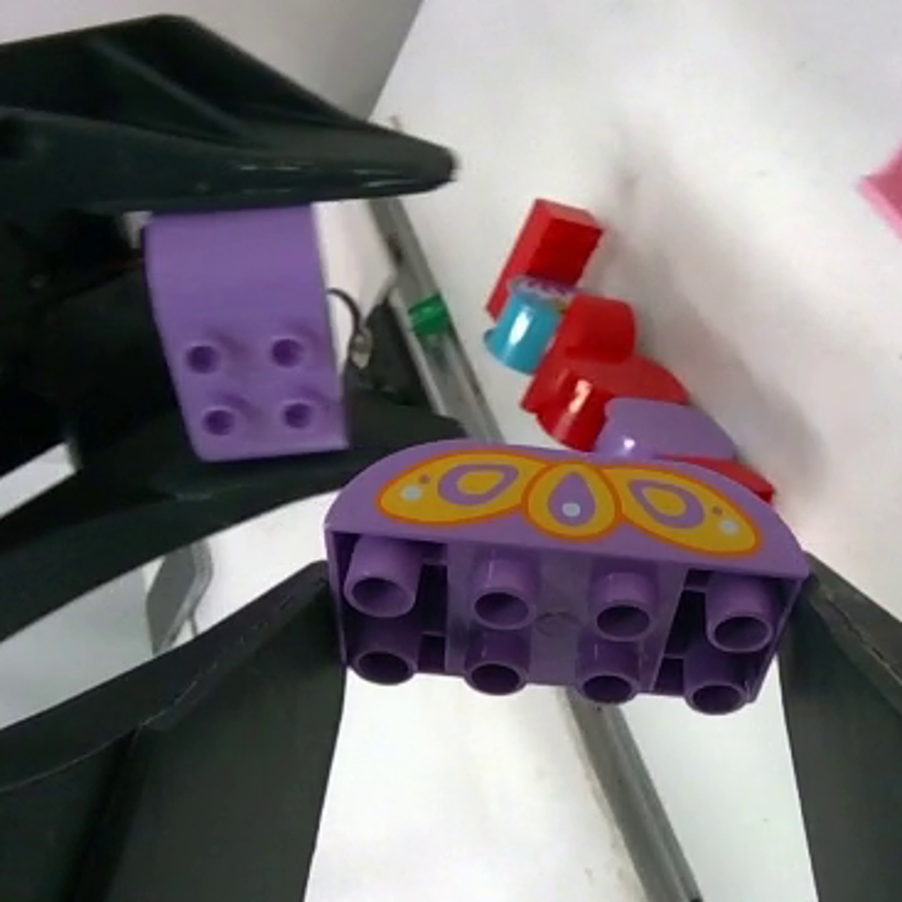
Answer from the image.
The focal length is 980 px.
Q1. Moving leftward in the image from the purple lego at (237,283), is the gripper heading away from or toward the red lego at (559,237)?
(A) toward (B) away from
A1. B

Q2. After a horizontal mirror of the image, is the red lego at (559,237) found to the right or left of the purple lego at (237,283)?
(A) right (B) left
A2. B

